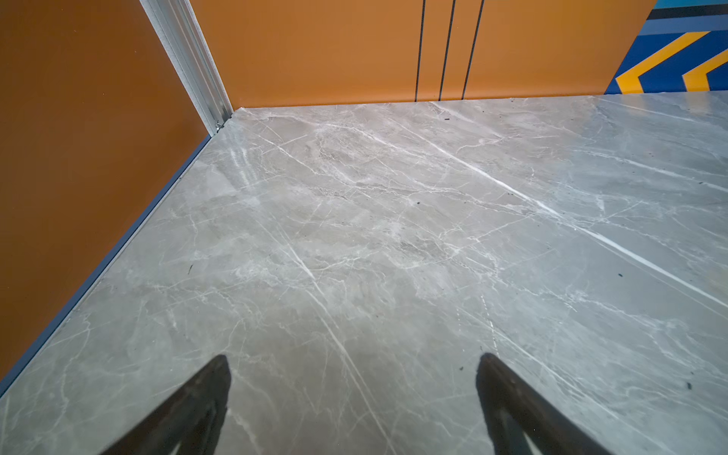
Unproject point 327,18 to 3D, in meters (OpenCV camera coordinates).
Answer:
(-0.041, -0.266, 0.353)

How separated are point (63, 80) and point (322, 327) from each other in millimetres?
333

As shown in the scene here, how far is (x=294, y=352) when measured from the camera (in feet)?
0.556

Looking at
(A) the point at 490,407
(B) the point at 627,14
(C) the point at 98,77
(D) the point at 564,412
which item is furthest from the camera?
(B) the point at 627,14

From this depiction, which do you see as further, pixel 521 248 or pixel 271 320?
pixel 521 248

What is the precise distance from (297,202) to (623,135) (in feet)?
1.229

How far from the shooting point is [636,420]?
5.25 inches

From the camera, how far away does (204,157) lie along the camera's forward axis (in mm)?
332

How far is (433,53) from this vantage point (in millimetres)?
373

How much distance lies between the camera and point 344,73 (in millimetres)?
401

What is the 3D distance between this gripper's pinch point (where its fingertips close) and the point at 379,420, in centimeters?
7.2

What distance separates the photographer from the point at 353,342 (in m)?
0.171

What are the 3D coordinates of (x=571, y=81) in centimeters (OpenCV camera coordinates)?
(31.7, -19.7, 37.7)

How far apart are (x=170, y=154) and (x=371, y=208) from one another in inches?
12.55

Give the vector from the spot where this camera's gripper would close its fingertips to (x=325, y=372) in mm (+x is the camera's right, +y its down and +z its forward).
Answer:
(-19, 37, 66)

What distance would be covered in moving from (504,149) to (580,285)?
164 millimetres

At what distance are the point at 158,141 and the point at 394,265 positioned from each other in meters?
0.364

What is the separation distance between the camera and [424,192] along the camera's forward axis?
0.851 feet

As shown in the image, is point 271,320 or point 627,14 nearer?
point 271,320

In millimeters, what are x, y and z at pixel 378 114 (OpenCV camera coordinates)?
(31, -147, 369)

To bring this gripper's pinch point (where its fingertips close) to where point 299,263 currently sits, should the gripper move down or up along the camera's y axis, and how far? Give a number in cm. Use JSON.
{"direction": "up", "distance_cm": 1.9}

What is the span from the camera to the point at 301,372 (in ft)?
0.530

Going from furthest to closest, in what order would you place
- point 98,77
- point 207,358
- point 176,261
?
point 98,77 > point 176,261 > point 207,358

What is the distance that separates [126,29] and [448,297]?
0.452 metres

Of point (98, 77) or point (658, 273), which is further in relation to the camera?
point (98, 77)

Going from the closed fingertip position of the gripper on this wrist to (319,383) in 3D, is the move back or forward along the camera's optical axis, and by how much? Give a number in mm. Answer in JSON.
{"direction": "forward", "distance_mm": 63}

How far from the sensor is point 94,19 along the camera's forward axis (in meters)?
0.272
